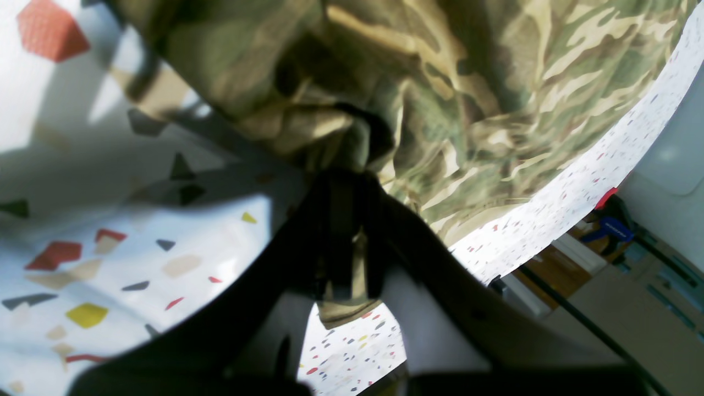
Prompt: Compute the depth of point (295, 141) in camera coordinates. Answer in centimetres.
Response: about 9.5 cm

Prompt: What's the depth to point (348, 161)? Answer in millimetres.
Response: about 101 mm

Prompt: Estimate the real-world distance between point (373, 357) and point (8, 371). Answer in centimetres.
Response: about 36.7 cm

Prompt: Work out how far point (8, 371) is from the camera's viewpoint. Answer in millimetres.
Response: about 109 mm

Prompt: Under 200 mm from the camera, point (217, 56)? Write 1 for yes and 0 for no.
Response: 1

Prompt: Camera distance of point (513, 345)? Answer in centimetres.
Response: about 5.0 cm

